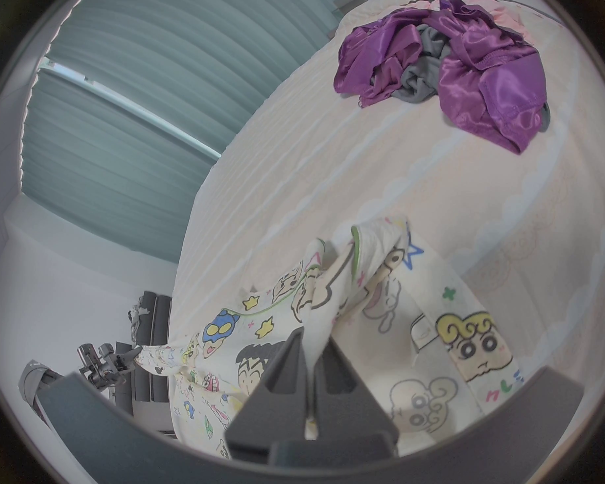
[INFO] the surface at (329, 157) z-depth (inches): 8.1
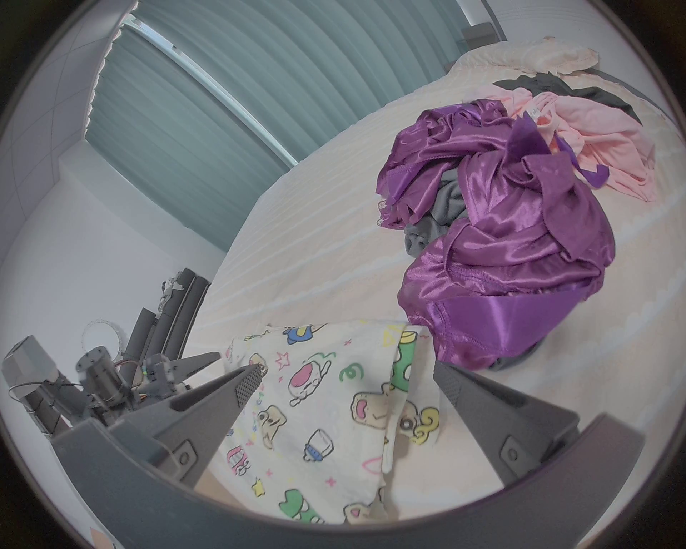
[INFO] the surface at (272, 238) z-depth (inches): 21.0
